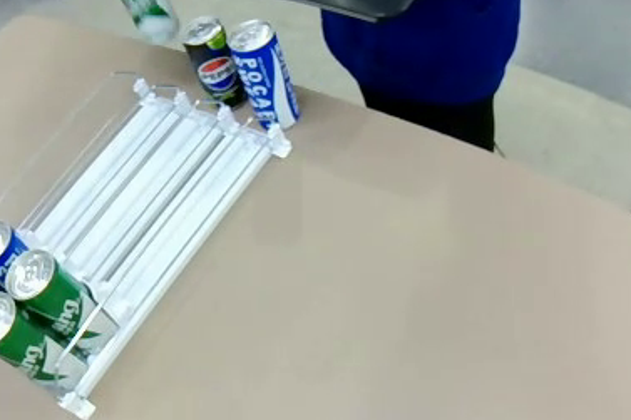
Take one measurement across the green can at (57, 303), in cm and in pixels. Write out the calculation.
True size ~ 4.8 cm
Edge pixels: (43, 320), (78, 282)
Size in the image = sqrt((78 - 43)**2 + (320 - 282)**2) = 52 px
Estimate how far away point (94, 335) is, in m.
0.597
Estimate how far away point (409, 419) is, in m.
0.511
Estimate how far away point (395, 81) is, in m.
0.910
